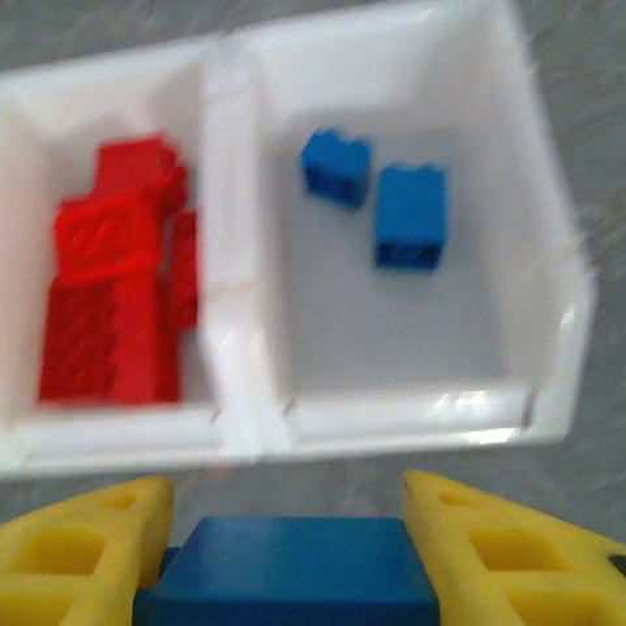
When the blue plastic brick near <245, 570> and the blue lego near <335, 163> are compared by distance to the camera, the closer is the blue plastic brick.
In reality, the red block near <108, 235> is 3.5 cm wide.
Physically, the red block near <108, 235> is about 5.1 cm in length.
